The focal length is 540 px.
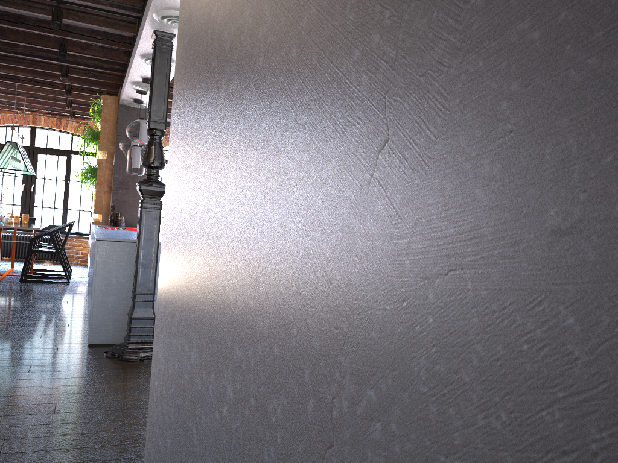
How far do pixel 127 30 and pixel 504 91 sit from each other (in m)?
4.84

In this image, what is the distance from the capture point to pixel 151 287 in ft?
13.0

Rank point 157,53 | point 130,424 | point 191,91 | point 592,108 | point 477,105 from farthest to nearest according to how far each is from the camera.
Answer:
point 157,53 > point 130,424 > point 191,91 > point 477,105 > point 592,108

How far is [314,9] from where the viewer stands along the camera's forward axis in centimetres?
80

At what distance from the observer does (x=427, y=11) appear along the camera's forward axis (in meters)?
0.52

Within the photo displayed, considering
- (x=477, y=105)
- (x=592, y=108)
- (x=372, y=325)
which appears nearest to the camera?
(x=592, y=108)

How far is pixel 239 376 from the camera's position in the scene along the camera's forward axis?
40.6 inches

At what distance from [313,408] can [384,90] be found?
0.41m

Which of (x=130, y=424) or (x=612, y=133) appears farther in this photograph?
(x=130, y=424)

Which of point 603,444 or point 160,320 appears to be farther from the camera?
point 160,320

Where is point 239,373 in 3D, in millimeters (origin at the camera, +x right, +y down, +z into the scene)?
(-135, 269, 1037)

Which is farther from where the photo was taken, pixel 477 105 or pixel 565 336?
pixel 477 105

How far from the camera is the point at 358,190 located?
2.08 ft

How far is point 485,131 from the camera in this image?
17.1 inches

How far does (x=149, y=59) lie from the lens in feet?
15.8

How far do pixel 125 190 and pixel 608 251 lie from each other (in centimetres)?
714

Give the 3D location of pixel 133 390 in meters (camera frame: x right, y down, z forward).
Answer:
(-1.05, 0.93, 3.19)

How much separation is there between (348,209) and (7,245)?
10.3m

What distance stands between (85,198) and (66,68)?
41122 millimetres

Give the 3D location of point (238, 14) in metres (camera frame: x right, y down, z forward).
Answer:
(-0.17, -0.52, 1.25)

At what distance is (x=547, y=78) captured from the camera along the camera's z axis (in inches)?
14.9

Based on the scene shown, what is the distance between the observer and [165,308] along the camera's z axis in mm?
1986

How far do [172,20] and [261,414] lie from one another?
3.39 meters
